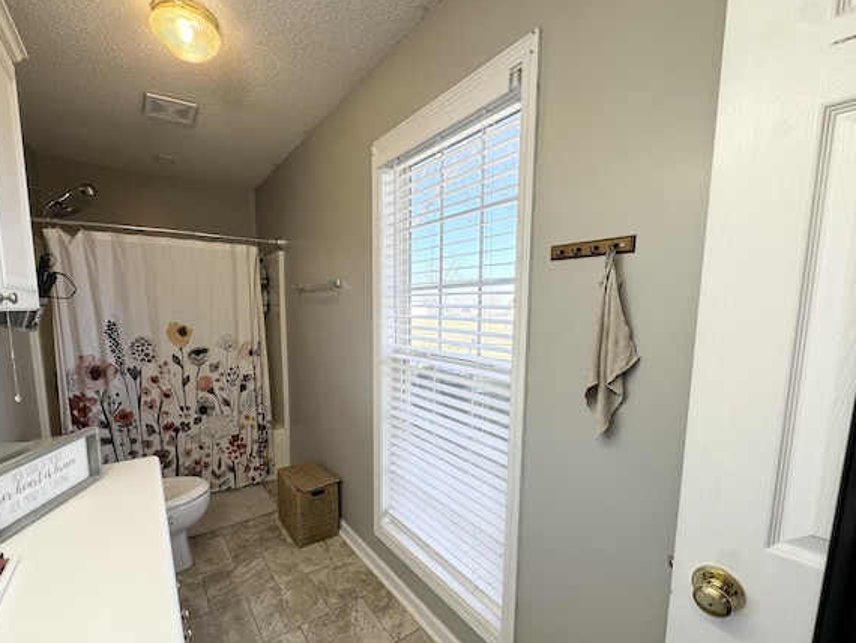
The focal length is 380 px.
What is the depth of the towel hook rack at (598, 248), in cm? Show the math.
Endpoints: (550, 252), (636, 243)
True span ≈ 21.6 cm
Span in the image = √((636 − 550)² + (252 − 243)²) = 86 px
Depth = focal length × true span ÷ span in the image = 380 × 21.6 ÷ 86 = 95.4 cm
